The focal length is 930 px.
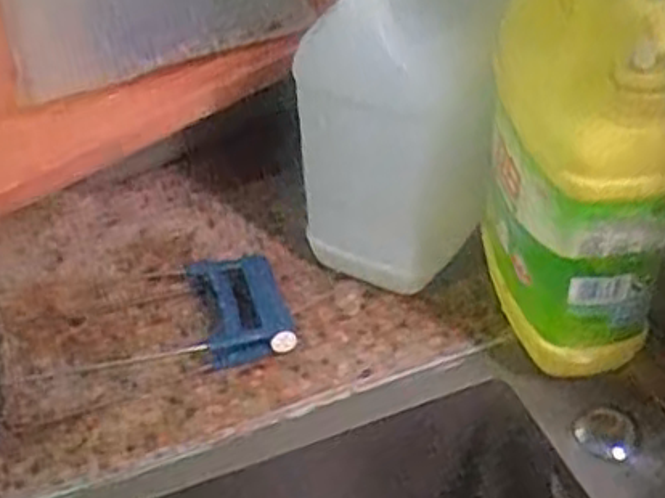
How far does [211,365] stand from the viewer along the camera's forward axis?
0.559m

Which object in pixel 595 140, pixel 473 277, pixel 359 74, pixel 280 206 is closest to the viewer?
pixel 595 140

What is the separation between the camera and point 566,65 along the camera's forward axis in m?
0.446

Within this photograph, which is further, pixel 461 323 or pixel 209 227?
pixel 209 227

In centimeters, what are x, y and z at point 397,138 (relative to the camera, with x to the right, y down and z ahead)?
(3.7, -6.2, 52.9)

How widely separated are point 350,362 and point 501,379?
91 millimetres

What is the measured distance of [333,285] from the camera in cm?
61.5

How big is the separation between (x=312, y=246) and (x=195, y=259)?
8.9 cm

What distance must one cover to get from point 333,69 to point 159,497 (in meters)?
0.252

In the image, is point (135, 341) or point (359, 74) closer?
point (359, 74)

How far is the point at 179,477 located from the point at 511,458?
0.218m

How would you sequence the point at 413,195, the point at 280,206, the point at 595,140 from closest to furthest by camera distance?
the point at 595,140 < the point at 413,195 < the point at 280,206

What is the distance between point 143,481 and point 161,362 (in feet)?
0.258

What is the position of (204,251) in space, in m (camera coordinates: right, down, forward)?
(-0.090, 0.002, 0.650)

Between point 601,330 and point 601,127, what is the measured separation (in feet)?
0.447

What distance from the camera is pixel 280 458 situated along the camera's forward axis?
52.4 cm

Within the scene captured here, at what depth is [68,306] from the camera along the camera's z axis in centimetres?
61.6

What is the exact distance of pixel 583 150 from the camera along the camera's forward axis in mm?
427

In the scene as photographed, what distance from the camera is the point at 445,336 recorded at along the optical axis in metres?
0.578

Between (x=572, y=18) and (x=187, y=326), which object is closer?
(x=572, y=18)

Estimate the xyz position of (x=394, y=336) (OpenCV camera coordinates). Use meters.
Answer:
(0.039, 0.055, 0.581)

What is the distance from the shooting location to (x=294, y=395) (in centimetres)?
55.1

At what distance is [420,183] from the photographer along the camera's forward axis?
0.550 m
